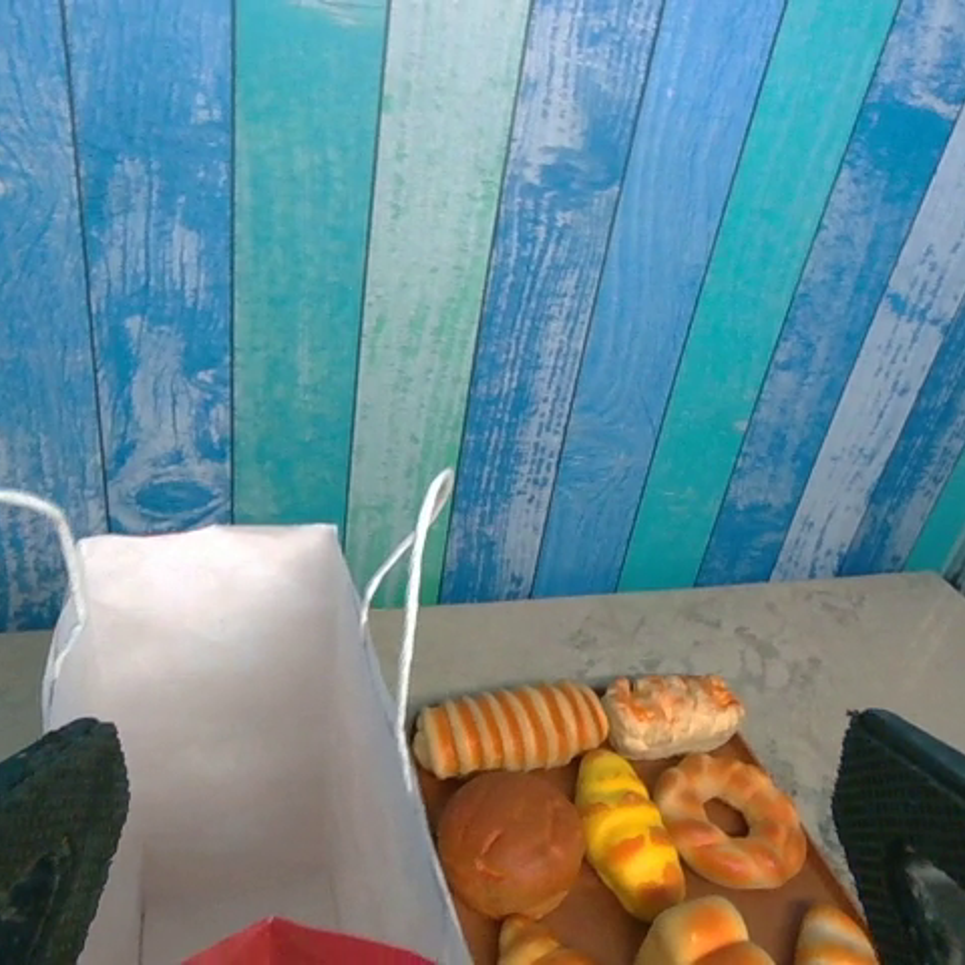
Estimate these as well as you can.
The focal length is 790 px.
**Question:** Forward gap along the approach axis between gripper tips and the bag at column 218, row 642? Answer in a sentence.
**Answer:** The approach-axis offset between the TCP and the bag at column 218, row 642 is 23.1 cm.

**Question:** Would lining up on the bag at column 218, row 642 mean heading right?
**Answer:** No

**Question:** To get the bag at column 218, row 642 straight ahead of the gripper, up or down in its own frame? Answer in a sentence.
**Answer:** In the end effector's frame, the vertical direction toward the bag at column 218, row 642 is down.

